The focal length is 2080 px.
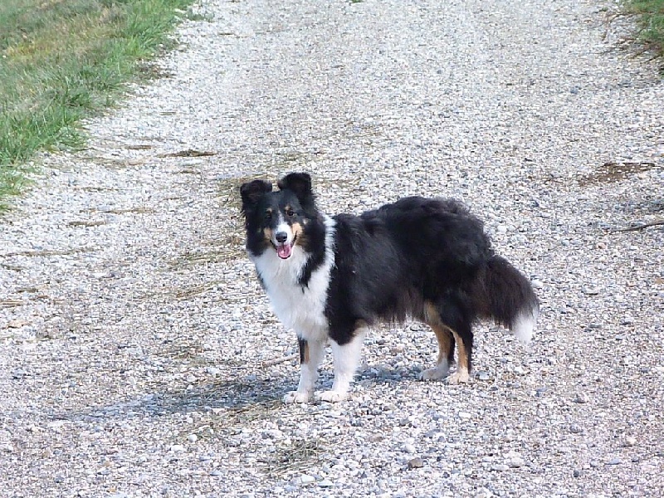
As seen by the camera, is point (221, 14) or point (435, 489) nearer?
point (435, 489)

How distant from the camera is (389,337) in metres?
14.7

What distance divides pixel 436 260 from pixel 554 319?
64.3 inches

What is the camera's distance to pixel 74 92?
1178 inches

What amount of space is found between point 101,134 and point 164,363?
44.6 feet

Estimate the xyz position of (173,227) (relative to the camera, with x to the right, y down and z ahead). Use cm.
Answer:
(-161, -21, 2109)

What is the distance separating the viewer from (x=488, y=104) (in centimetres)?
2837

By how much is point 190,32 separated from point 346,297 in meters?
27.2

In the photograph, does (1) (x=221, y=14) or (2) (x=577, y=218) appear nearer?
(2) (x=577, y=218)

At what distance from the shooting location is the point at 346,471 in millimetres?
10523

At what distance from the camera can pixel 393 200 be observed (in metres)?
21.0

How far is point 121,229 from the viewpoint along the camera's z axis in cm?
2128

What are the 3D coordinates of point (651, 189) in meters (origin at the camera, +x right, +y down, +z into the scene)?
(3.05, -0.57, 19.86)

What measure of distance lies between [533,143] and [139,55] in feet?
40.2

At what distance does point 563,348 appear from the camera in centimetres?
1338

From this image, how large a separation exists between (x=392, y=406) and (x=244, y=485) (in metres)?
1.87

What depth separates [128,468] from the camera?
11.2 m

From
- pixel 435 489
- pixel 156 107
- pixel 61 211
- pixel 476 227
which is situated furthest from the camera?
pixel 156 107

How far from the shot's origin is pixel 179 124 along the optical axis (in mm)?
29297

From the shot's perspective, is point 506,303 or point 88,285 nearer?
point 506,303

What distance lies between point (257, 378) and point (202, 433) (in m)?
1.90

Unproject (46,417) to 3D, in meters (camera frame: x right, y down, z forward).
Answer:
(-1.80, 1.06, 13.06)

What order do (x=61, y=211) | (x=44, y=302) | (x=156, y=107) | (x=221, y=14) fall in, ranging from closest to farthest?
(x=44, y=302) → (x=61, y=211) → (x=156, y=107) → (x=221, y=14)
